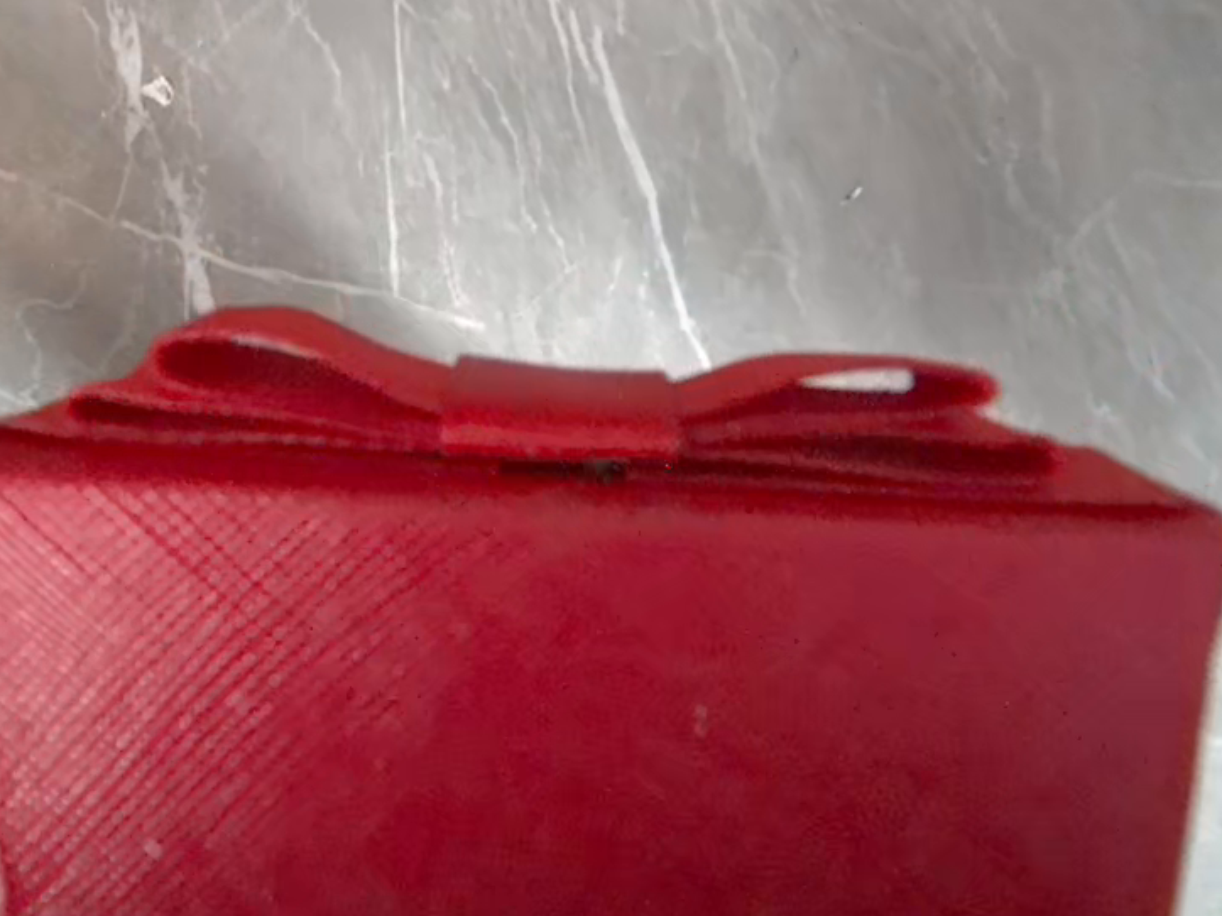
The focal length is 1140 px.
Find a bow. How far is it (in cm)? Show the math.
Location: (262, 374)
Endpoints: (135, 371), (989, 419)
Size in the image = √((989 − 135)² + (419 − 371)²) = 855 px
True size ≈ 5.8 cm
Distance = focal length × true size ÷ size in the image = 1140 × 5.8 ÷ 855 = 7.7 cm
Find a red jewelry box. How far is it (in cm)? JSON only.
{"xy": [589, 747], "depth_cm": 7.3}
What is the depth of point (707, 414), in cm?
7.5
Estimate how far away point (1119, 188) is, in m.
0.201
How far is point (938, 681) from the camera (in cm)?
7.2
